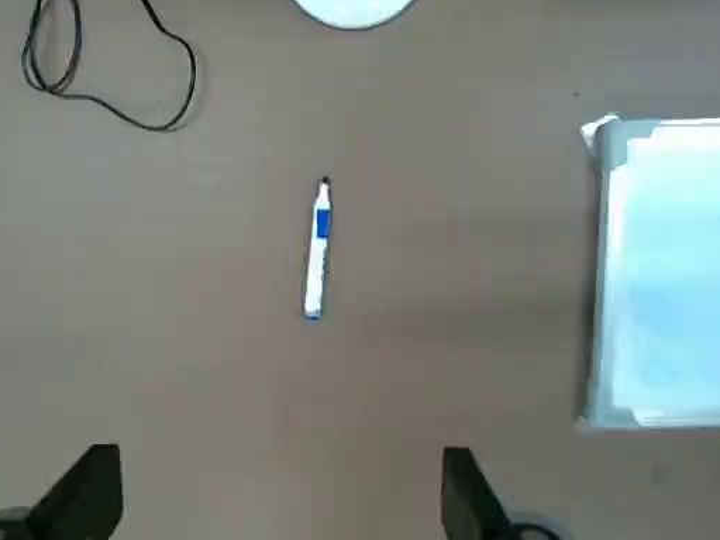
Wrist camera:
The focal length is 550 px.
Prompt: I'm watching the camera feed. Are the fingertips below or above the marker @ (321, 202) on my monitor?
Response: The fingertips appear below the marker @ (321, 202) in the image.

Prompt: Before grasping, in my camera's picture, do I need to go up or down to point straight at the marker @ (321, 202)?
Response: The gripper should go up.

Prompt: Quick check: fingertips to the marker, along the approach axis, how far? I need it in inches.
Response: It's 14.7 in.

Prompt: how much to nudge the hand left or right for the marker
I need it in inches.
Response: Around 0.4 in right.

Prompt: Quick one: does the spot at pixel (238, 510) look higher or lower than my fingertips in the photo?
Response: In the photo, the spot at pixel (238, 510) appears lower than the fingertips.

